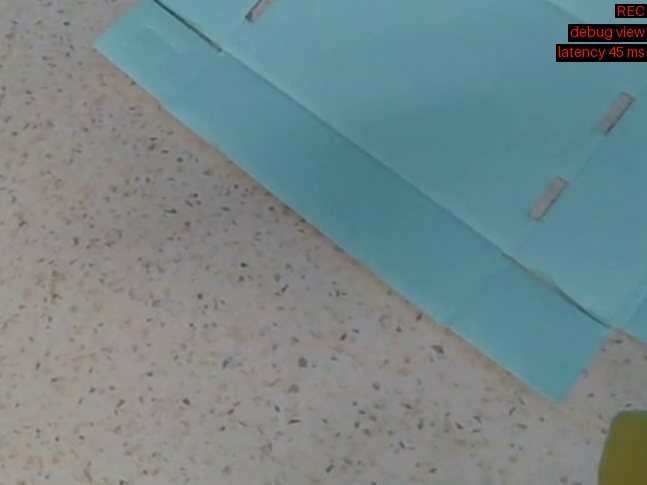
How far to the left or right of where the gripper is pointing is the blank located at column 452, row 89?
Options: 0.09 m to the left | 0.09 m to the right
0.09 m to the right

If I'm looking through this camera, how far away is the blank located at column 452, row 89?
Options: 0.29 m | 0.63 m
0.29 m

